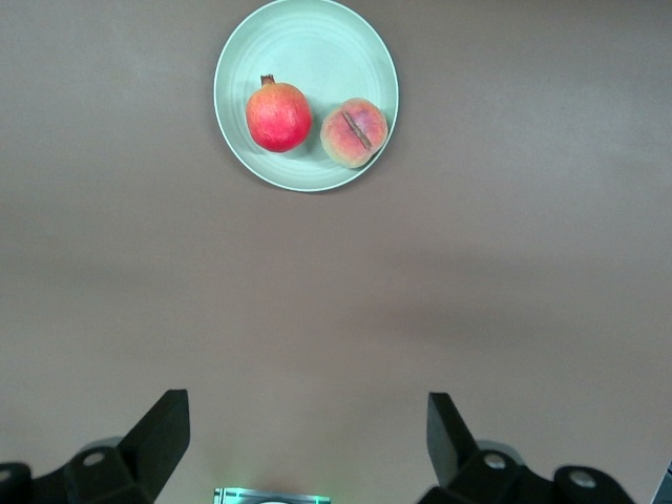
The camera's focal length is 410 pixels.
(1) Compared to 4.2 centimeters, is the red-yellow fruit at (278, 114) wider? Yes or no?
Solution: yes
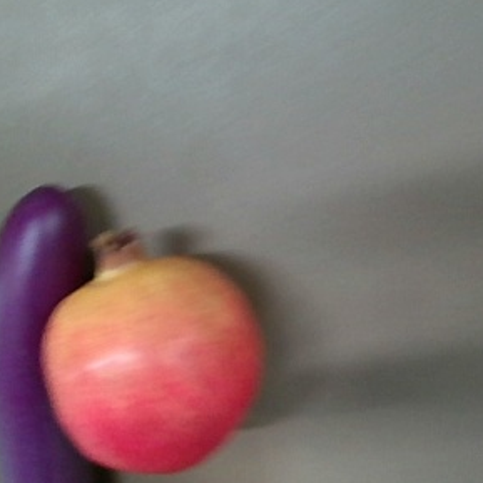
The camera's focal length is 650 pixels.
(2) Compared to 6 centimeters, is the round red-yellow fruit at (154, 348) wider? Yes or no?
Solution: yes
